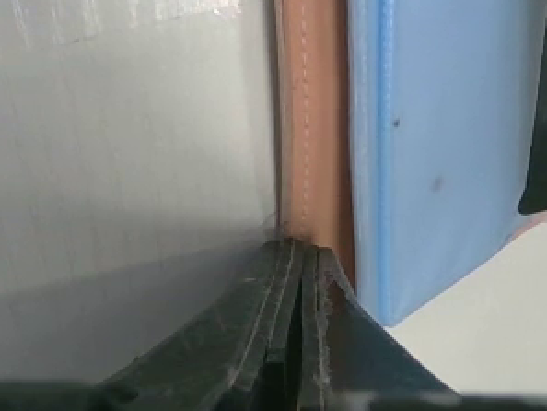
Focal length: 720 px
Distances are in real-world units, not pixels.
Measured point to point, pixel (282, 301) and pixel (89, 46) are 0.047 m apart.
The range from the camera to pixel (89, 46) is 0.107 m.
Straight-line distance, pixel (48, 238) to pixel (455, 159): 0.090 m.
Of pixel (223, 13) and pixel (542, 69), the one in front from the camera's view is pixel (223, 13).
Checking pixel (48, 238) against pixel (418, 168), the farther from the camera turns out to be pixel (418, 168).
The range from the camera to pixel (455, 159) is 0.160 m.
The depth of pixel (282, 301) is 0.110 m.
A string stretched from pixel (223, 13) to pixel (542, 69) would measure 0.087 m.
